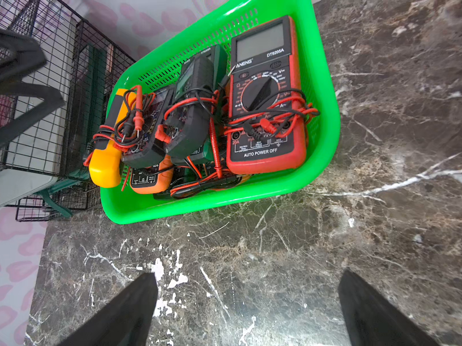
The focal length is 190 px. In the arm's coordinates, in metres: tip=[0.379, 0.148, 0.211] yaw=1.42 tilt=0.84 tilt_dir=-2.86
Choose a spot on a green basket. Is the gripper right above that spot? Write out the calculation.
Green basket: pixel (323, 129)
Going straight down, the gripper lands at: (309, 251)
Error right in the picture ≈ 0.038 m
Error up in the picture ≈ 0.116 m
Picture right, in the arm's axes = (cos(yaw), sin(yaw)) = (cos(1.42), sin(1.42)) = (0.150, 0.989)
Picture up, in the arm's axes = (-sin(yaw), cos(yaw)) = (-0.989, 0.150)
Move = error right × picture right + error up × picture up = 0.038 × (0.150, 0.989) + 0.116 × (-0.989, 0.150) = (-0.109, 0.055) m
Goal = tip + move = (0.379, 0.148) + (-0.109, 0.055) = (0.270, 0.203) m
Distance to move = √((-0.109)² + 0.055²) = 0.122 m
Lined up (within 0.02 m)? 0.122 ≥ 0.02, so no
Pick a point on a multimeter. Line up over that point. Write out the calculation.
Multimeter: pixel (265, 60)
Going straight down, the gripper lands at: (309, 251)
Error right in the picture ≈ -0.017 m
Error up in the picture ≈ 0.208 m
Picture right, in the arm's axes = (cos(yaw), sin(yaw)) = (cos(1.42), sin(1.42)) = (0.150, 0.989)
Picture up, in the arm's axes = (-sin(yaw), cos(yaw)) = (-0.989, 0.150)
Move = error right × picture right + error up × picture up = -0.017 × (0.150, 0.989) + 0.208 × (-0.989, 0.150) = (-0.208, 0.014) m
Goal = tip + move = (0.379, 0.148) + (-0.208, 0.014) = (0.171, 0.162) m
Distance to move = √((-0.208)² + 0.014²) = 0.208 m
Lined up to begin with (within 0.02 m)? 0.208 ≥ 0.02, so no
